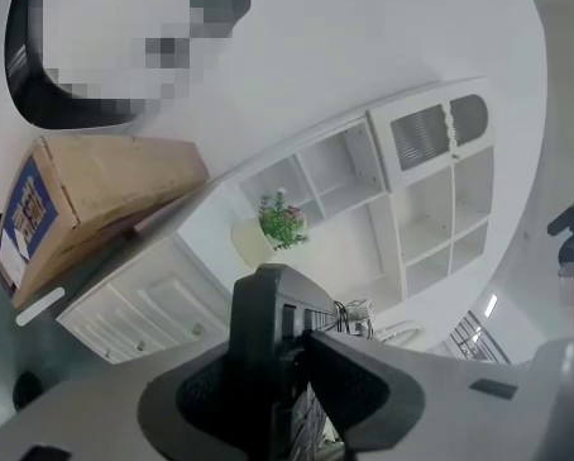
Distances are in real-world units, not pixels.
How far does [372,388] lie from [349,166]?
779 mm

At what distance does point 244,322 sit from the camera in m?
0.081

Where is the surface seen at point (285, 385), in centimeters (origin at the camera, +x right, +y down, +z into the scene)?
(-0.1, 7.2, 7.4)

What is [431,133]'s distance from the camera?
20.93 inches

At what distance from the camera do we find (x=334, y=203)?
2.277 feet

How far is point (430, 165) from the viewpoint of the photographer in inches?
22.68

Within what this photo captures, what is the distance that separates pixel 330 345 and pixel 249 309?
4.4 centimetres

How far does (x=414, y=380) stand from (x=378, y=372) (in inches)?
0.53

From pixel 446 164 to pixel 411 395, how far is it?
828 millimetres

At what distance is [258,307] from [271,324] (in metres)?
0.010

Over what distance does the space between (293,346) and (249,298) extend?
3.5cm

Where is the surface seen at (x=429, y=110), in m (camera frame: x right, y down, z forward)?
(0.497, -0.424, 0.526)

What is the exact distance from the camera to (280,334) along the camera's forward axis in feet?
0.263

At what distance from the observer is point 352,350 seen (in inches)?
3.07

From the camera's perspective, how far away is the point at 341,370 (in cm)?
7.3

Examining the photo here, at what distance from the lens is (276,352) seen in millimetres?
76

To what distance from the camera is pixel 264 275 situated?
8.9cm

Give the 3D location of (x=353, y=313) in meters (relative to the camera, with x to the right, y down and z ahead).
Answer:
(0.170, 0.209, 0.447)
